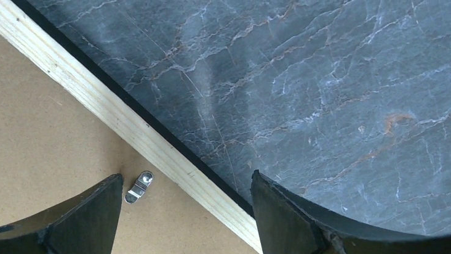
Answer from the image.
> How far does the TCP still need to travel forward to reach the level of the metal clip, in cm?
roughly 0.5 cm
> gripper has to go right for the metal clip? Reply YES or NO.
NO
